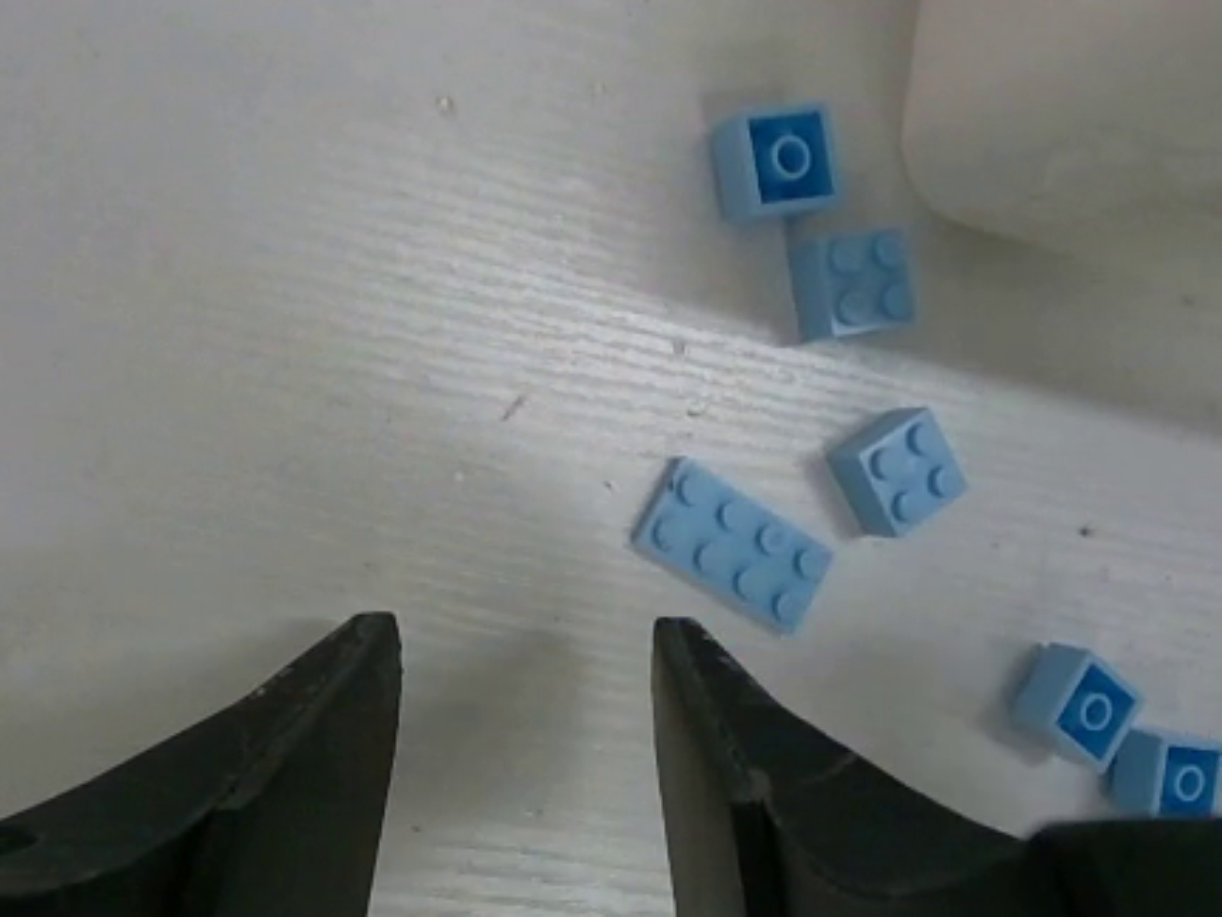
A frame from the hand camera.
Input: Relative to where the light blue lego located at (719, 539) is in the frame, is the light blue brick located at (1076, 700) up or down?
Output: down
Input: what sideways direction should the light blue brick located at (1076, 700) move in to be centred in the image horizontally?
Output: left
Input: if the fingers only open to 28 millimeters, is the light blue lego located at (719, 539) too wide for them? Answer yes or no.
Output: No.
Input: Would a person carrying the light blue lego located at (719, 539) over to the light blue brick located at (1076, 700) have to move it toward the right or the left side of the photo?
Output: right
Input: Considering only width, is the light blue brick located at (1076, 700) narrow enough to pass between fingers opened to 9 millimeters? Answer yes or no.
Output: No.
